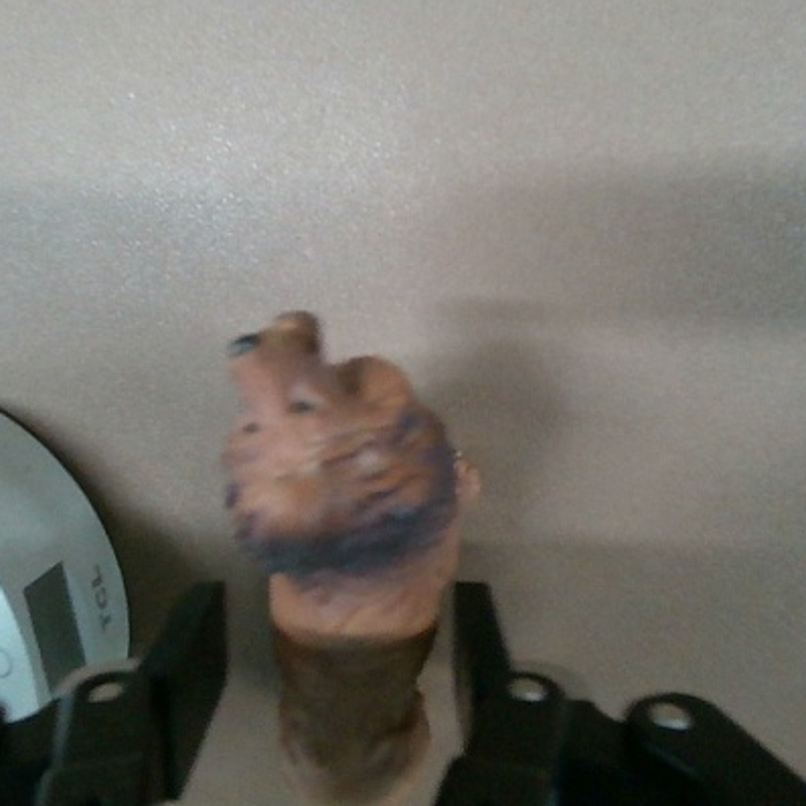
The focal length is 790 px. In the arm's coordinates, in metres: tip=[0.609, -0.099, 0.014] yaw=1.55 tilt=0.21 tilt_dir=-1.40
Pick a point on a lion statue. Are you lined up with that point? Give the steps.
Lion statue: pixel (341, 535)
Where the gripper would land: (337, 657)
Error right in the picture ≈ 0.017 m
Error up in the picture ≈ 0.046 m
Picture right, in the arm's axes = (cos(yaw), sin(yaw)) = (cos(1.55), sin(1.55)) = (0.021, 1.000)
Picture up, in the arm's axes = (-sin(yaw), cos(yaw)) = (-1.000, 0.021)
Move = error right × picture right + error up × picture up = 0.017 × (0.021, 1.000) + 0.046 × (-1.000, 0.021) = (-0.046, 0.018) m
New position = tip + move = (0.609, -0.099) + (-0.046, 0.018) = (0.563, -0.081) m
Distance to move = √((-0.046)² + 0.018²) = 0.049 m
Lined up (within 0.02 m)? 0.049 ≥ 0.02, so no
